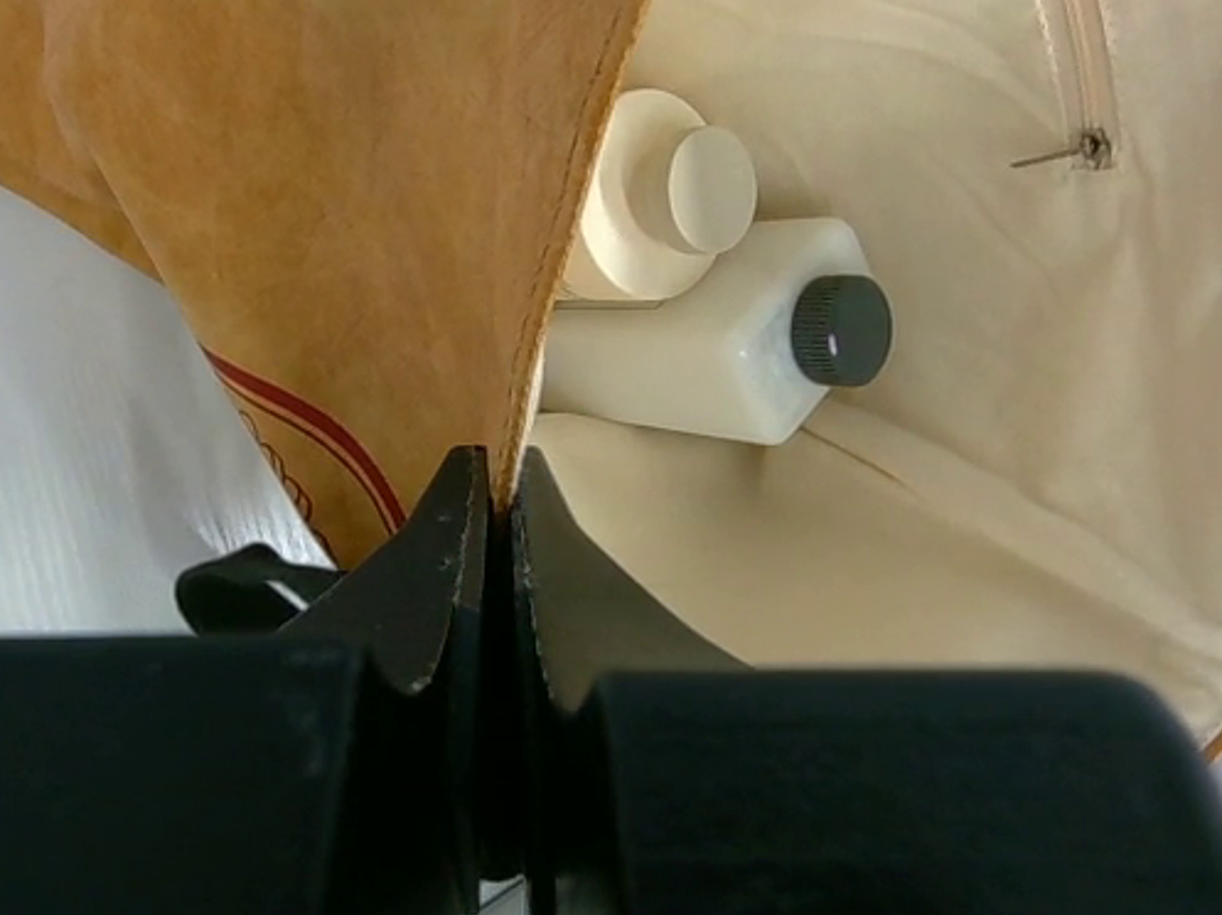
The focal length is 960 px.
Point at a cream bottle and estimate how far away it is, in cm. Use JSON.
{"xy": [736, 360], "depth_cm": 29.7}
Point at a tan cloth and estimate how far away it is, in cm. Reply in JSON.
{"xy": [298, 50], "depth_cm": 17.6}
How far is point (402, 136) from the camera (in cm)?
16.0
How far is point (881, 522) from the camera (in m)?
0.316
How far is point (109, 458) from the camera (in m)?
0.341
